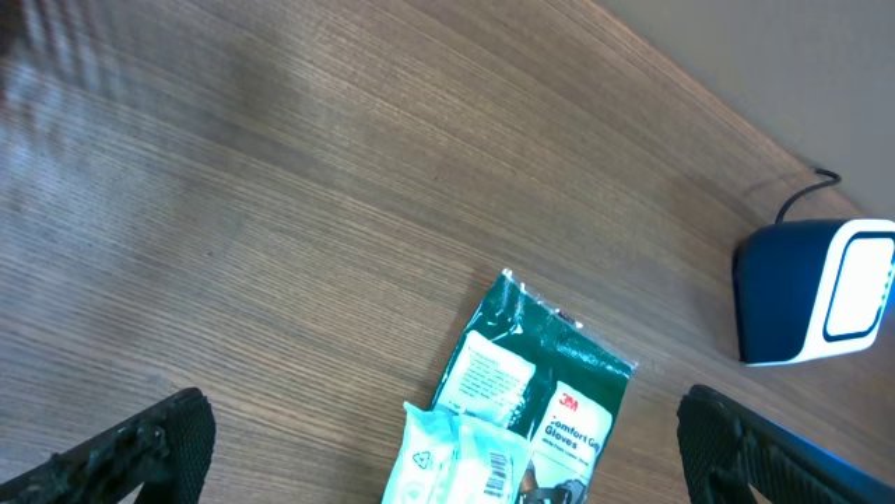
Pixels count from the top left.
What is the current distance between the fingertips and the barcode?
around 19.0 cm
